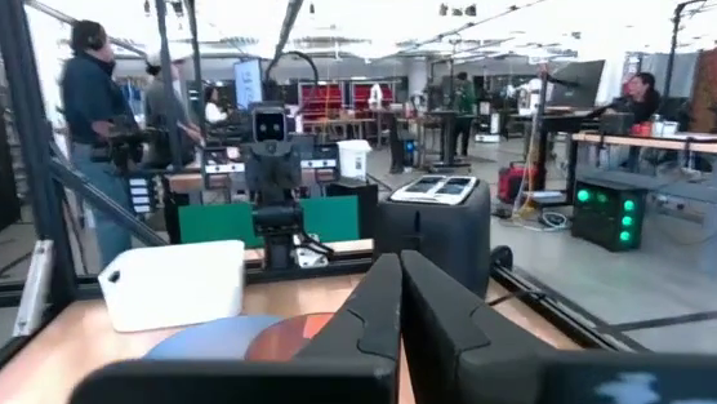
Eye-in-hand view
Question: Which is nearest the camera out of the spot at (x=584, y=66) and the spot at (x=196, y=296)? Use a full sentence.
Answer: Between the spot at (x=584, y=66) and the spot at (x=196, y=296), the one more in the foreground is the spot at (x=196, y=296).

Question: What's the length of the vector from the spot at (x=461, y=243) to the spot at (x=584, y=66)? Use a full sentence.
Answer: From the spot at (x=461, y=243) to the spot at (x=584, y=66) it is 4.21 m.

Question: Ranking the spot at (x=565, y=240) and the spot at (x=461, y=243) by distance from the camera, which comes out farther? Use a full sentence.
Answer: Comparing how far the spot at (x=565, y=240) and the spot at (x=461, y=243) are from the camera, the farther is the spot at (x=565, y=240).

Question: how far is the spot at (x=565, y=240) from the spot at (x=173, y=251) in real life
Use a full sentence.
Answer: The spot at (x=565, y=240) lies at a distance from the spot at (x=173, y=251) of about 3.59 m.

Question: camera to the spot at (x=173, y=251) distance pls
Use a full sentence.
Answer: Seen from the camera, the spot at (x=173, y=251) lies at a depth of 0.70 m.

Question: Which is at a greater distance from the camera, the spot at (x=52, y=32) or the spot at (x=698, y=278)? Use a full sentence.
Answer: Of the pair the spot at (x=52, y=32) and the spot at (x=698, y=278), the one farther out is the spot at (x=52, y=32).

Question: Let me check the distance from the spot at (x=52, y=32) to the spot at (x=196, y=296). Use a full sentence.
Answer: As the crow flies, the spot at (x=52, y=32) to the spot at (x=196, y=296) is 4.46 m.

